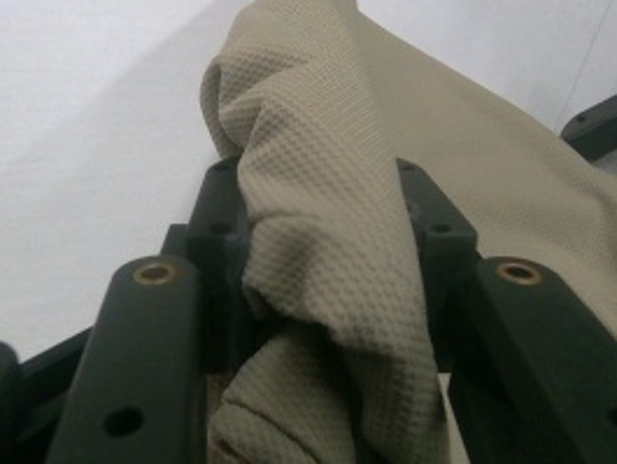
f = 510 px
The camera is separated from the point at 336,134 by 8.9 cm.
Ranking the point at 364,5 and the fabric at 329,257 by depth, the farther comes out as the point at 364,5.
Measured from the camera, the point at 548,215 is 17.5 cm away.
Relative to the camera, the point at 487,266 sits at a depth of 8.2 cm.
The camera is separated from the point at 306,250 by 8.1 cm.
